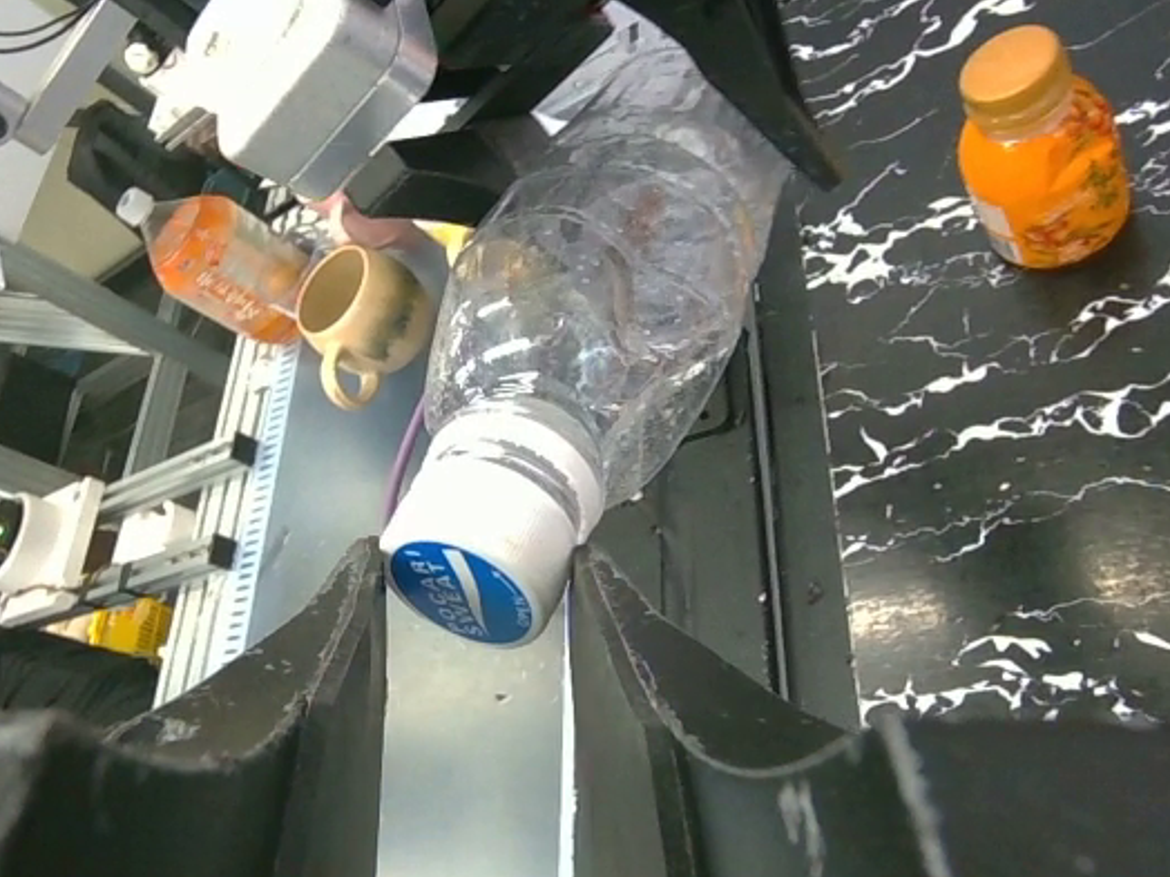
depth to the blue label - 13.4 cm
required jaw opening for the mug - 11.3 cm
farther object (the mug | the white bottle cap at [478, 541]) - the mug
